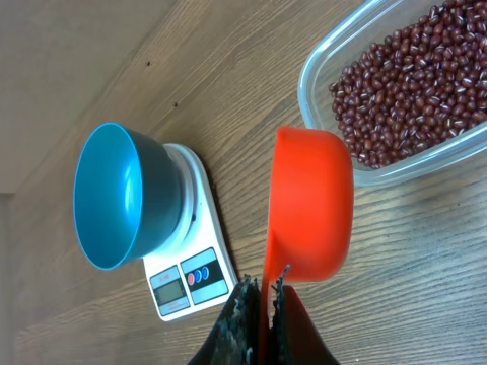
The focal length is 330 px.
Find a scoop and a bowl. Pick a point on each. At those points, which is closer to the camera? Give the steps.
Scoop: at (311, 178), depth ≈ 10.2 cm
Bowl: at (127, 181), depth ≈ 44.9 cm
Compare the depths: 10.2 < 44.9
Answer: scoop
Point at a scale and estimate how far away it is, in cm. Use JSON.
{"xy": [188, 267], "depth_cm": 40.0}
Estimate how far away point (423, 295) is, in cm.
25.6
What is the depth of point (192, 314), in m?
0.42
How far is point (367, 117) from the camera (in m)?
0.25
